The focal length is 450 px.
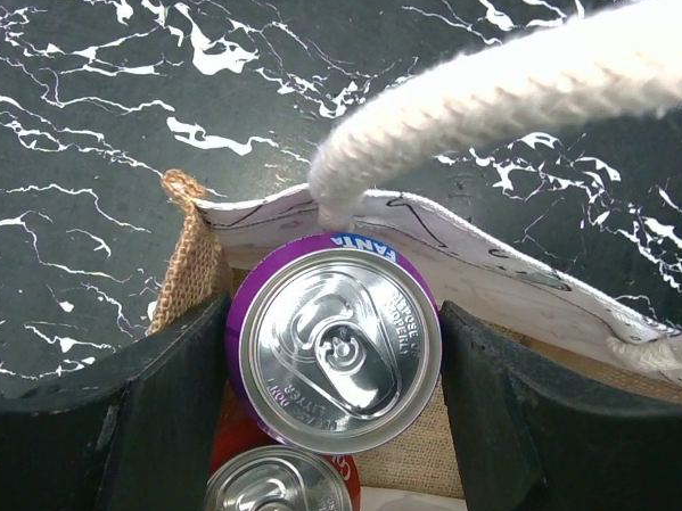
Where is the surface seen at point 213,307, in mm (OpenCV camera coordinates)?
(-38, 16, 133)

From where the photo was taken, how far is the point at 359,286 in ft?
0.39

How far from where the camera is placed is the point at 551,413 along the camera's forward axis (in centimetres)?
7.0

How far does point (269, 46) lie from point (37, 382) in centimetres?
24.0

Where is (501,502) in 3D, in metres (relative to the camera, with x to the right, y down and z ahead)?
(0.033, 0.051, 0.091)

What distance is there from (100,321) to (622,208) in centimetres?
34.7

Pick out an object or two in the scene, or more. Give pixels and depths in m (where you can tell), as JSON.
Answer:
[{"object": "pale printed panel", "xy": [495, 278]}, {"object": "red can", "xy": [277, 493], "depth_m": 0.146}, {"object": "purple Fanta can", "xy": [339, 352], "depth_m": 0.116}]

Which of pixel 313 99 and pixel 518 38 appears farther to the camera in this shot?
pixel 518 38

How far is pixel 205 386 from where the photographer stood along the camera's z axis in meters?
0.12

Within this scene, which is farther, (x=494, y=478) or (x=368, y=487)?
(x=368, y=487)

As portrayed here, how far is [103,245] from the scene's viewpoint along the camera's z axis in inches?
10.05

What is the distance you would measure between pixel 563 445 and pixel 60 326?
26.3 cm

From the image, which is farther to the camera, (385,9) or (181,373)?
(385,9)

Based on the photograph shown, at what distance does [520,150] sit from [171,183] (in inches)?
10.05

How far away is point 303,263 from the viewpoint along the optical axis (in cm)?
11.7

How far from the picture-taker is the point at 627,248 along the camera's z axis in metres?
0.31

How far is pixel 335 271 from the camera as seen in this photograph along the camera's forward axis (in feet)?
0.38

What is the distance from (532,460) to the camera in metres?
0.08
